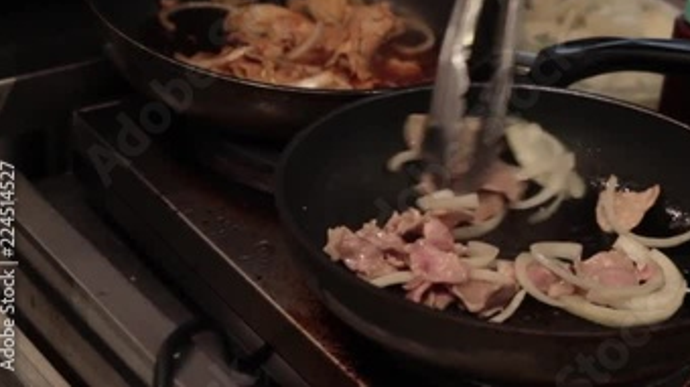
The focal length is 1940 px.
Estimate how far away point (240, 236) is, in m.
1.117
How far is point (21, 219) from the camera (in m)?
1.176
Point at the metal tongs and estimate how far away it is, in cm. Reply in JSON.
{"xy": [457, 55], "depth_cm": 108.9}
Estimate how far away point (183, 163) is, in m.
1.179
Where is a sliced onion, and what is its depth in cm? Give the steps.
Location: (601, 288)
Endpoints: (534, 258), (656, 290)
Size in pixels = √((656 − 534)² + (290 − 258)²) = 126 px
Real size ≈ 6.9 cm
Depth = focal length × real size / size in pixels = 1940 × 6.9 / 126 = 106.2 cm
